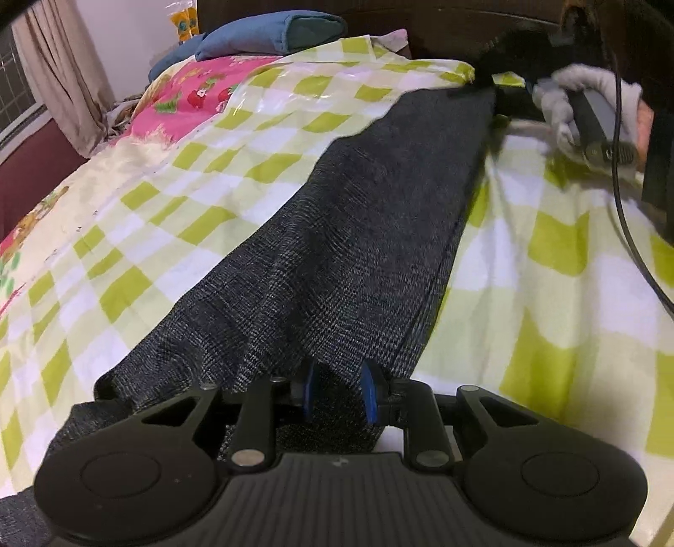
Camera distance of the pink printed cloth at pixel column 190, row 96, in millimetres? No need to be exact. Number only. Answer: 542
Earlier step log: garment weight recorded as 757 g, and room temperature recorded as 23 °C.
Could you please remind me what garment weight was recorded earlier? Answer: The recorded garment weight was 757 g.
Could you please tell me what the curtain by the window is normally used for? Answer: Blocking light and giving privacy.
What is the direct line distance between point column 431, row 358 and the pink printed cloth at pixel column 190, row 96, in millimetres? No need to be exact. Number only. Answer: 714
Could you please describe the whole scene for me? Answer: A dark garment is stretched out across a bed covered with a checked sheet. A black gripper is in the foreground, and a gloved hand holding a dark device is at the upper right. Folded blue fabric, a pink printed cloth and a curtain by a window can be seen in the background.
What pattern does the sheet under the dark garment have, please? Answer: It has a yellow-green and white checked pattern.
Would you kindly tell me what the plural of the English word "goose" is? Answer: The plural of "goose" is "geese".
